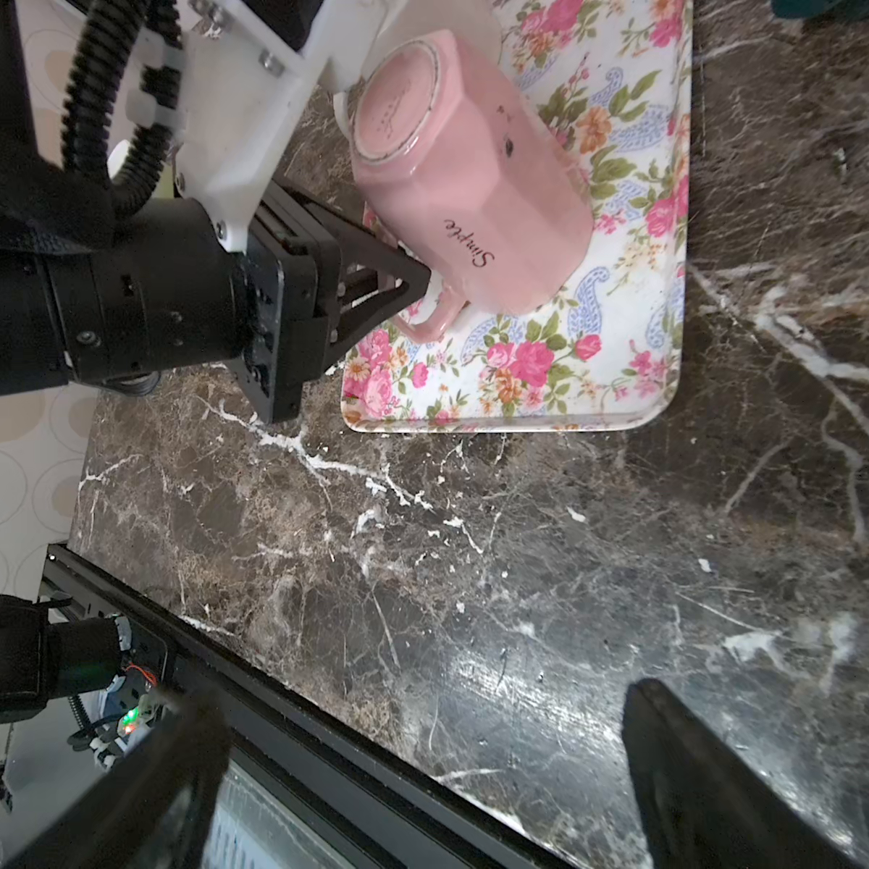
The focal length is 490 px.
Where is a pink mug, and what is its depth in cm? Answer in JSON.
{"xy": [471, 179], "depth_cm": 19.7}
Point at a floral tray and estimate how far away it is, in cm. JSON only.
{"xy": [599, 377], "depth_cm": 24.0}
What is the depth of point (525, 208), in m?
0.216
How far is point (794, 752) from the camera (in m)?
0.176
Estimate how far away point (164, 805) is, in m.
0.074
